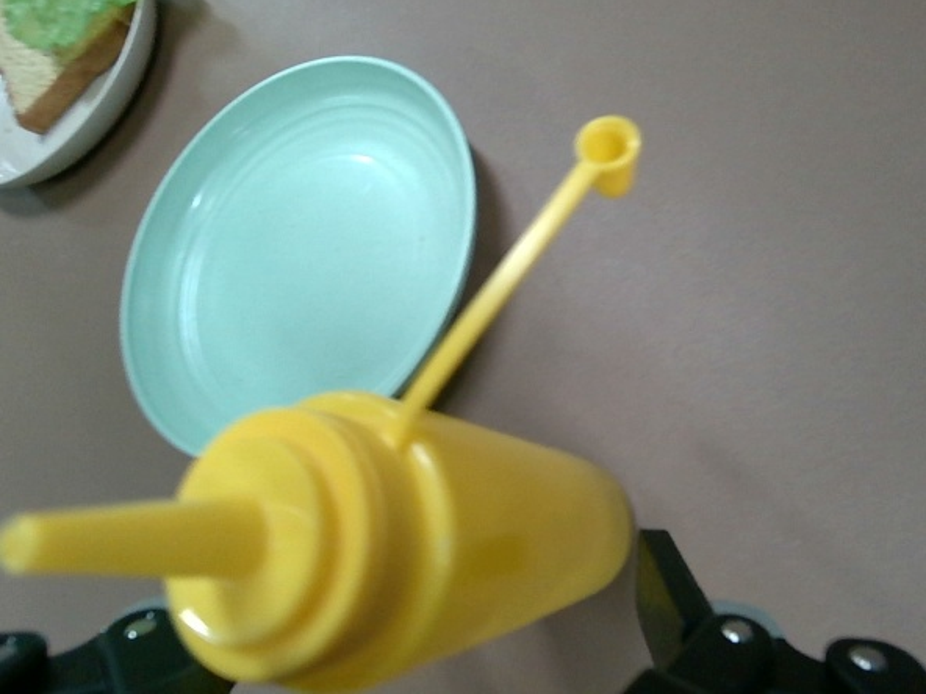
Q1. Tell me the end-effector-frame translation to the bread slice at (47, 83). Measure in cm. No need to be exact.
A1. Go 30 centimeters left, 19 centimeters up and 27 centimeters forward.

